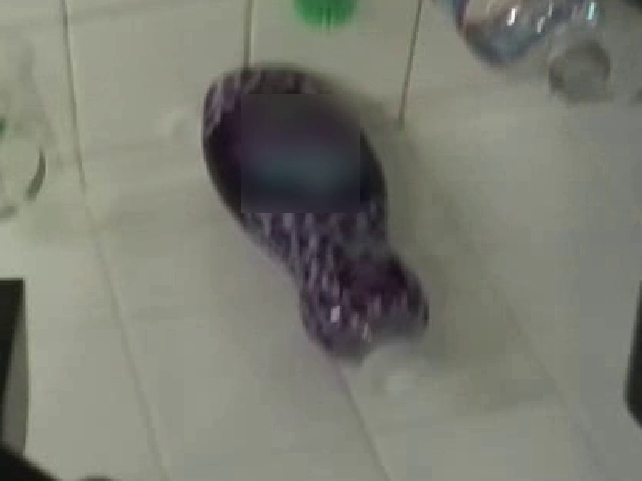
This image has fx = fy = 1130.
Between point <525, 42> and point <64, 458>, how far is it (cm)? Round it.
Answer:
About 34 cm apart.
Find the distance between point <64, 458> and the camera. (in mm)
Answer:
598 mm from the camera.
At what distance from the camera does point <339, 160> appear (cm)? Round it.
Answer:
Roughly 68 cm.
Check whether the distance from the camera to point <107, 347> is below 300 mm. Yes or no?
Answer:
no
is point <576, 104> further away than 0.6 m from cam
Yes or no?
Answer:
yes
